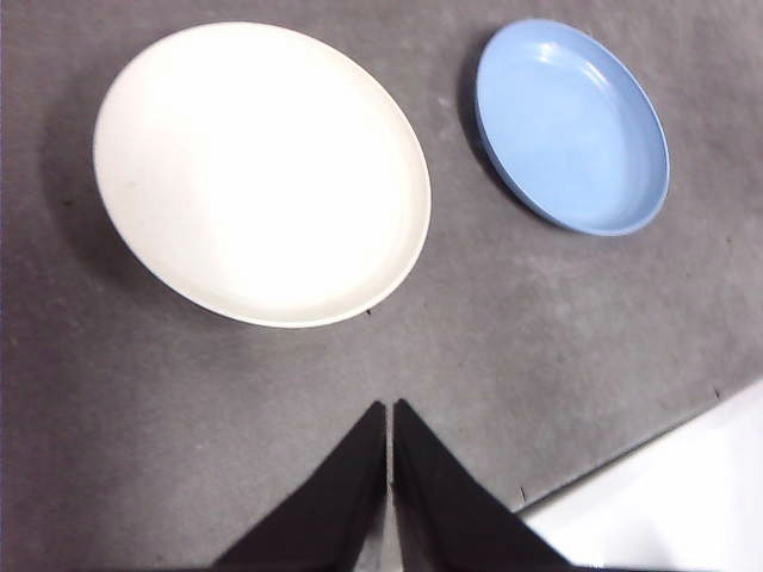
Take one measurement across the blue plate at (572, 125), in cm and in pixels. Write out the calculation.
Physical span ≈ 20.3 cm
Edge pixels: (499, 29), (638, 229)
Span in pixels = √((638 − 499)² + (229 − 29)²) = 244 px
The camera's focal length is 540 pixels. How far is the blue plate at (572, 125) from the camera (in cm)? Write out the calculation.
Distance = focal length × physical span ÷ span in pixels = 540 × 20.3 ÷ 244 = 44.9 cm
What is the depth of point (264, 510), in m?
0.296
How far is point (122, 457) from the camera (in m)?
0.276
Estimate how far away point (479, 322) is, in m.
0.390
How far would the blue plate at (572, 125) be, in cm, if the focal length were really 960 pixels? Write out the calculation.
Distance = focal length × physical span ÷ span in pixels = 960 × 20.3 ÷ 244 = 79.9 cm
